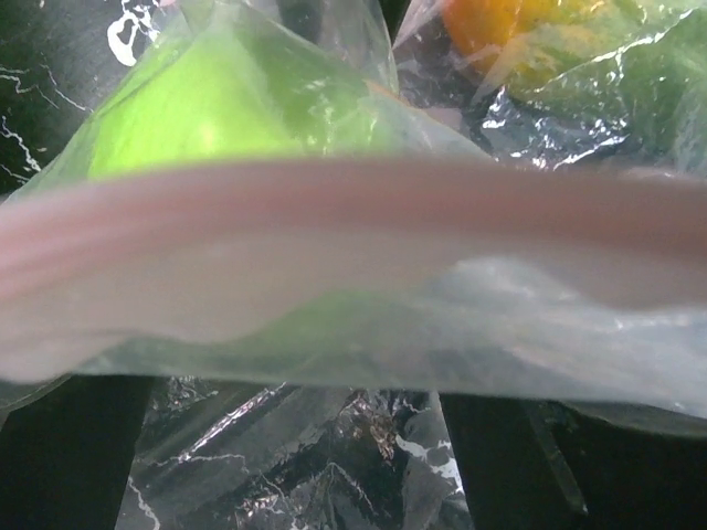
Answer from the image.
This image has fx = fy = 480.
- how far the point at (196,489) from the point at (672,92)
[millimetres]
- 229 mm.
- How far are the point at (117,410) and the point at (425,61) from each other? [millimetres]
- 160 mm.
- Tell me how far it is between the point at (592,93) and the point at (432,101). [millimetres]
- 66 mm.
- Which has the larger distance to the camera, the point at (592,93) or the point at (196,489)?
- The point at (592,93).
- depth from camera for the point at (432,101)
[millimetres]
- 182 mm.
